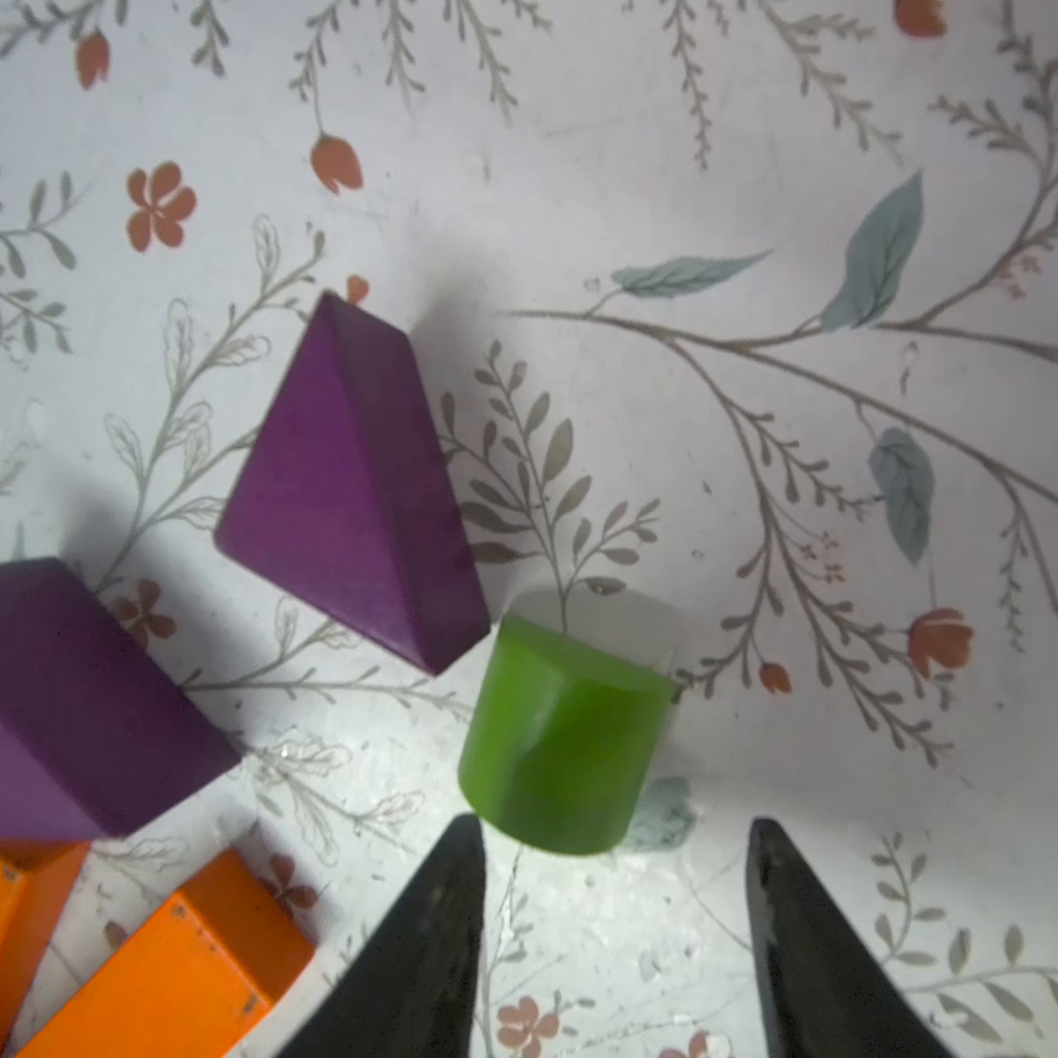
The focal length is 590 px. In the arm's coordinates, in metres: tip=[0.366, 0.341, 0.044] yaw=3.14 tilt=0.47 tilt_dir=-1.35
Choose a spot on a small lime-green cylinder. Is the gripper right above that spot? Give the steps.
Small lime-green cylinder: at (561, 735)
Spot straight below the gripper: (624, 826)
Gap right in the image ≈ -0.010 m
Gap up in the image ≈ 0.017 m
Image right, in the arm's axes = (cos(yaw), sin(yaw)) = (cos(3.14), sin(3.14)) = (-1.000, 0.002)
Image up, in the arm's axes = (-sin(yaw), cos(yaw)) = (-0.002, -1.000)
Move = gap right × image right + gap up × image up = -0.010 × (-1.000, 0.002) + 0.017 × (-0.002, -1.000) = (0.010, -0.017) m
Goal = tip + move = (0.366, 0.341) + (0.010, -0.017) = (0.376, 0.324) m
Distance to move = √(0.010² + (-0.017)²) = 0.01972 m
Lined up (within 0.02 m)? 0.01972 < 0.02, so yes
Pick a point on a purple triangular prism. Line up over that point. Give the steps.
Purple triangular prism: at (41, 707)
Spot straight below the gripper: (624, 826)
Gap right in the image ≈ -0.105 m
Gap up in the image ≈ 0.019 m
Image right, in the arm's axes = (cos(yaw), sin(yaw)) = (cos(3.14), sin(3.14)) = (-1.000, 0.002)
Image up, in the arm's axes = (-sin(yaw), cos(yaw)) = (-0.002, -1.000)
Move = gap right × image right + gap up × image up = -0.105 × (-1.000, 0.002) + 0.019 × (-0.002, -1.000) = (0.105, -0.019) m
Goal = tip + move = (0.366, 0.341) + (0.105, -0.019) = (0.471, 0.322) m
Distance to move = √(0.105² + (-0.019)²) = 0.107 m
Lined up to begin with (within 0.02 m)? 0.107 ≥ 0.02, so no
